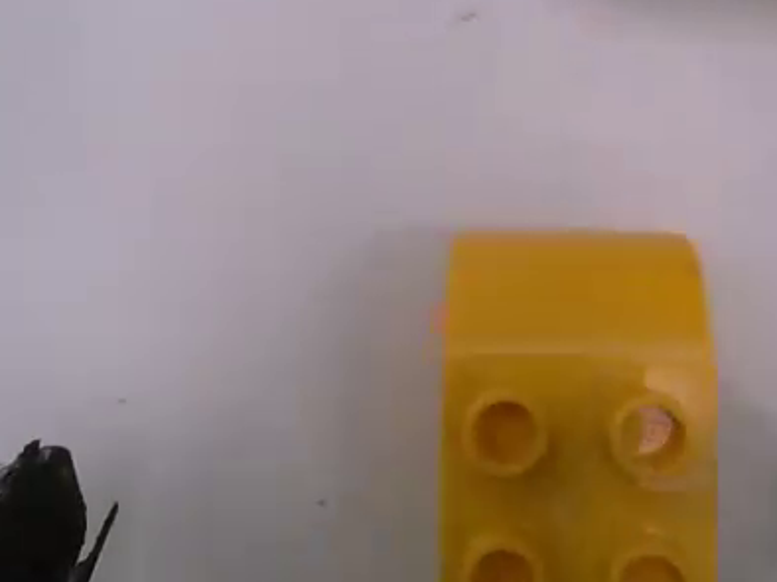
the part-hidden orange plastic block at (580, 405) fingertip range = 21 mm
